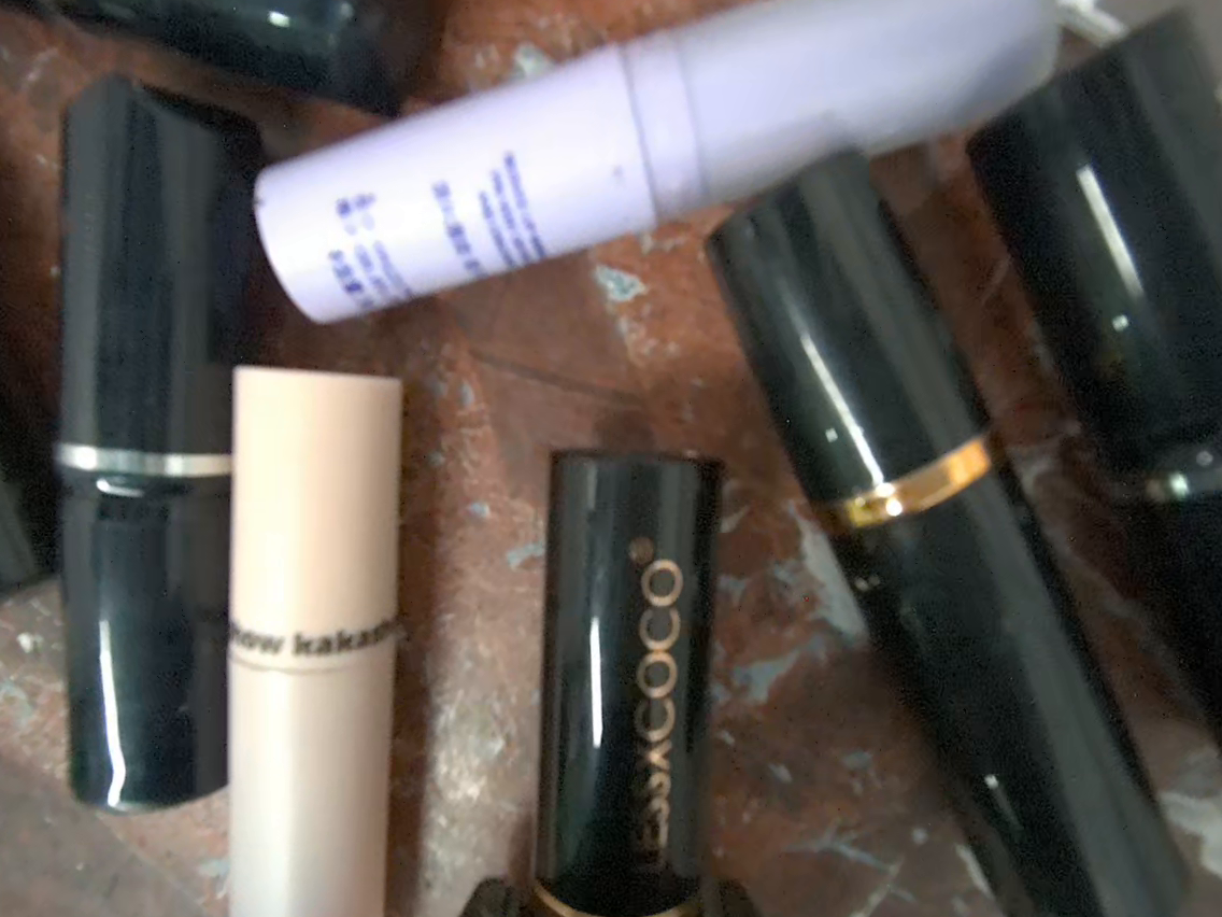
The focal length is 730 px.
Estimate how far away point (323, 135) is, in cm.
9.2
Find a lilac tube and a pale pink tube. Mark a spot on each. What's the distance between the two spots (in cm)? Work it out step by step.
Lilac tube: pixel (657, 157), depth ≈ 7.4 cm
Pale pink tube: pixel (311, 693), depth ≈ 8.2 cm
Gap across the image ≈ 6.5 cm
Depth gap = 8.2 − 7.4 = 0.8 cm
Straight-line distance = √(gap across the image² + depth gap²) = √(6.5² + 0.8²) = 6.5 cm
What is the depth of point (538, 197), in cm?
7.5
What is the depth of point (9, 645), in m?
0.106
